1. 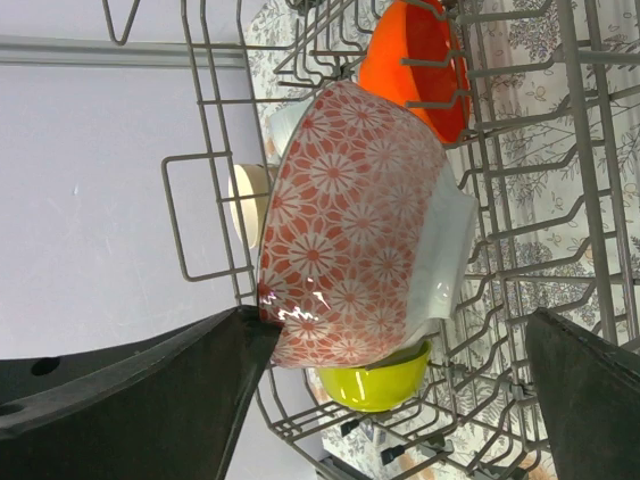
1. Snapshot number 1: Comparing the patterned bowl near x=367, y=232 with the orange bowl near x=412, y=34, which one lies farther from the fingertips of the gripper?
the orange bowl
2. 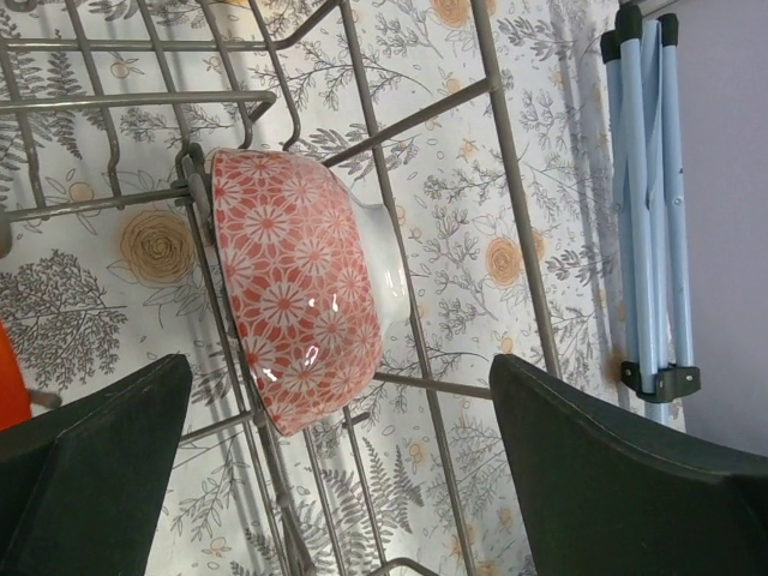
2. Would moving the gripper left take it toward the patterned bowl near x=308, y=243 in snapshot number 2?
yes
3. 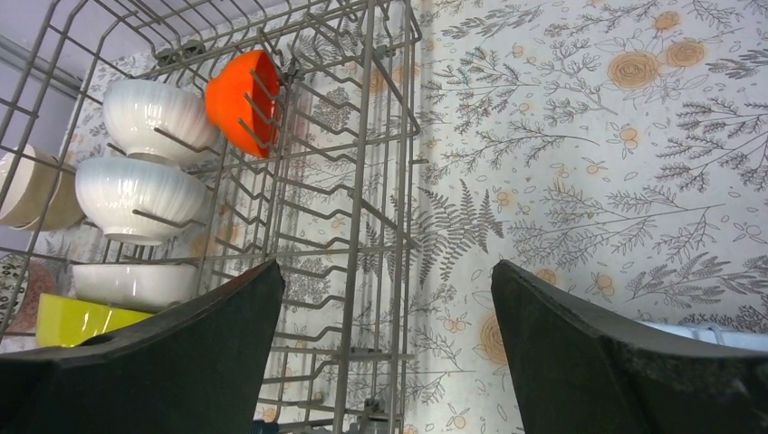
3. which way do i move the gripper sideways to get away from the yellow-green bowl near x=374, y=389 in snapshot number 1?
right
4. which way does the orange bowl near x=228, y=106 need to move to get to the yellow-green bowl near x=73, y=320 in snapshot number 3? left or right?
left
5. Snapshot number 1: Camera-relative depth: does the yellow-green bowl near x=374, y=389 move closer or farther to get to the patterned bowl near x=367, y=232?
closer
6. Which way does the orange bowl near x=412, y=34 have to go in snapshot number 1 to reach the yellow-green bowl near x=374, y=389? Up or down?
down
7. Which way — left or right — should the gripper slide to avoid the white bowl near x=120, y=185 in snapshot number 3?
right
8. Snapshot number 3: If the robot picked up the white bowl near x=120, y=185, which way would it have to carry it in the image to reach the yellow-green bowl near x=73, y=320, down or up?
down
